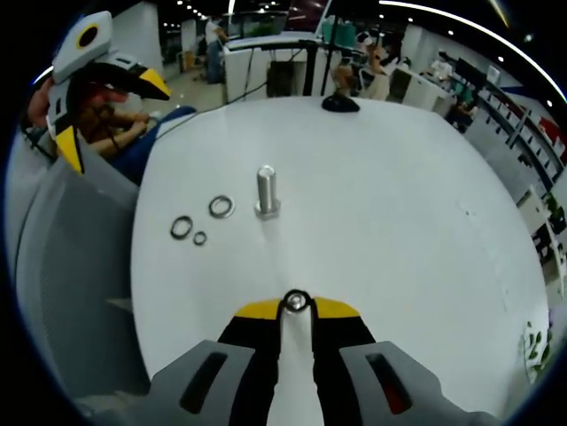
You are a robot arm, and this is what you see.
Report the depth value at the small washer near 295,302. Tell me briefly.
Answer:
The distance from the camera to the small washer near 295,302 is 123 mm.
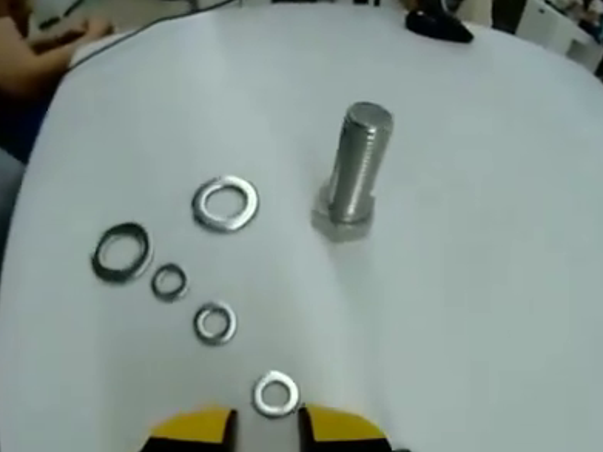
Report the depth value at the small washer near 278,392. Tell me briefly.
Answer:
The distance from the camera to the small washer near 278,392 is 120 mm.
